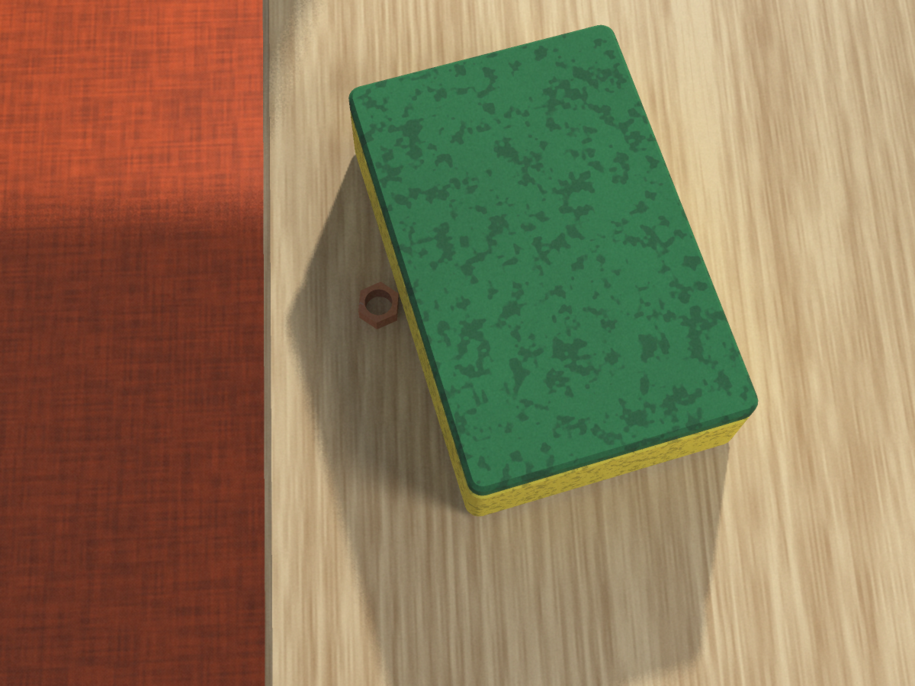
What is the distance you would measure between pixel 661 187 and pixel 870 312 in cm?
6.8

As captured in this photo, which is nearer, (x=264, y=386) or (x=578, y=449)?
(x=578, y=449)

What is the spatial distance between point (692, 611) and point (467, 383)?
77mm

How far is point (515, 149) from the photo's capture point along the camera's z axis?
0.321 meters

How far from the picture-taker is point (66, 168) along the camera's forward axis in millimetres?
1117

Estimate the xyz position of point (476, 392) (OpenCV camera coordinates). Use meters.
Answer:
(0.004, 0.011, 0.301)

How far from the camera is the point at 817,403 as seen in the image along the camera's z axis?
1.090ft

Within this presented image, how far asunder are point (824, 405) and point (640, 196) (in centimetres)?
7.1

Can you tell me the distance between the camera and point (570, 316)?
307 millimetres

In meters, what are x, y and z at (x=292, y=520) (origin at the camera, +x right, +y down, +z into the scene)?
(-0.040, 0.043, 0.320)

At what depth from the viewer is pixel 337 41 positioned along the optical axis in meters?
0.364

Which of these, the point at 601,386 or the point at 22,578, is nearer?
the point at 601,386

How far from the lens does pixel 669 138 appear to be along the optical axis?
356 mm

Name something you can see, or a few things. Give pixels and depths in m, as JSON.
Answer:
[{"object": "sponge", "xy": [547, 270], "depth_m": 0.311}]

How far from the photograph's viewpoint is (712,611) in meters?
0.315

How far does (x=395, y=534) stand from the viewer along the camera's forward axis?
0.319m

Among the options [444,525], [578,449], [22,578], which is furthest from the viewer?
[22,578]

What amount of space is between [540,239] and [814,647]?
0.115 metres
